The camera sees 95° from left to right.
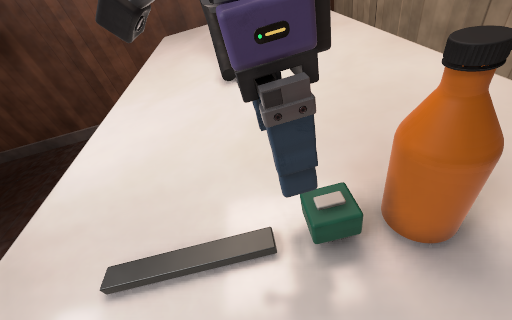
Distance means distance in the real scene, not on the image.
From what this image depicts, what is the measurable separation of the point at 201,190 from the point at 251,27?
31.3cm

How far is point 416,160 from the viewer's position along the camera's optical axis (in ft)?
0.65

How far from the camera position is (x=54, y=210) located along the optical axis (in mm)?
446

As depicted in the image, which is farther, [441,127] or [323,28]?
[441,127]

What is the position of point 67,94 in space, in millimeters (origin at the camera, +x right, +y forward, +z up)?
(-1486, 1868, 516)

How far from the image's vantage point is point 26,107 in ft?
6.20

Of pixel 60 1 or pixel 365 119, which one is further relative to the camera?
pixel 60 1

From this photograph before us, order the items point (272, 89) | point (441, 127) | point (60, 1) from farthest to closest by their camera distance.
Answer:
1. point (60, 1)
2. point (441, 127)
3. point (272, 89)

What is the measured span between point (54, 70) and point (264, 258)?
2.23 metres

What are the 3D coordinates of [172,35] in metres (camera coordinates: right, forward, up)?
(-0.548, 1.555, 0.817)

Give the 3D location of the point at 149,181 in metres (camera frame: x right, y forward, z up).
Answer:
(-0.201, 0.447, -0.041)

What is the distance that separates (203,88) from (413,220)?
65.6 cm

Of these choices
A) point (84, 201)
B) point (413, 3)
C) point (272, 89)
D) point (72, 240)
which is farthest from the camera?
point (413, 3)

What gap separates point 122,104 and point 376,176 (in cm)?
79.6

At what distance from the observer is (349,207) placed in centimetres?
24.8

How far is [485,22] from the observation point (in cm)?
72.7

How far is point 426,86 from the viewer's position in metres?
0.47

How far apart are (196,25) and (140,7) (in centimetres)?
179.2

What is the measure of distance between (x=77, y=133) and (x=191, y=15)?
1357 mm

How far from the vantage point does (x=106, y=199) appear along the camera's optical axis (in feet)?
1.43

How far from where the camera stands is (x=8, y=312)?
1.009 feet

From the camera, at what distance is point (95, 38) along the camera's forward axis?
1.66 m
